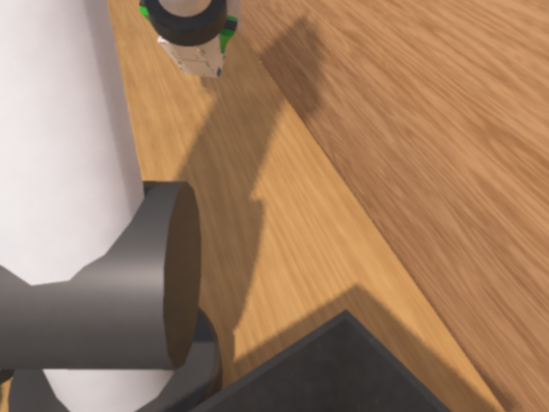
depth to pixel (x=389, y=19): 60.8 cm
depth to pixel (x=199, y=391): 35.7 cm
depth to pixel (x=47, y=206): 23.4 cm
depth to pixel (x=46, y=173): 22.5 cm
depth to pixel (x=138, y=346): 27.1 cm
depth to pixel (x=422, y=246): 65.8 cm
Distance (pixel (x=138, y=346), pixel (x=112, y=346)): 1.3 cm
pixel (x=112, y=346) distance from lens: 27.1 cm
